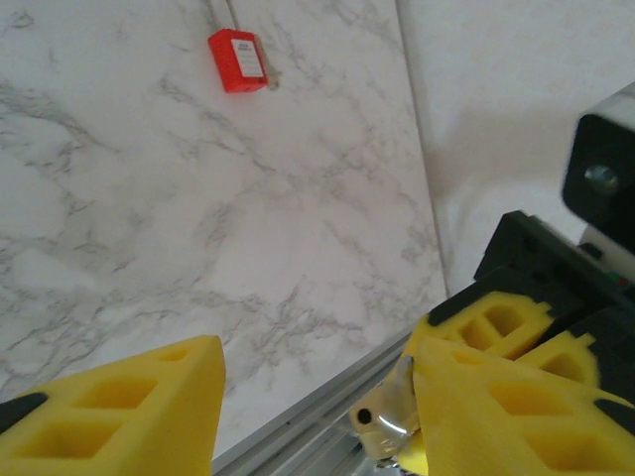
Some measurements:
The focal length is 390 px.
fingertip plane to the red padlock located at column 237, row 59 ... 0.273 m
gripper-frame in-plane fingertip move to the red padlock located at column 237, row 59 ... left: 0.070 m, up: 0.044 m
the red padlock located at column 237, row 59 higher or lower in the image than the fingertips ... higher
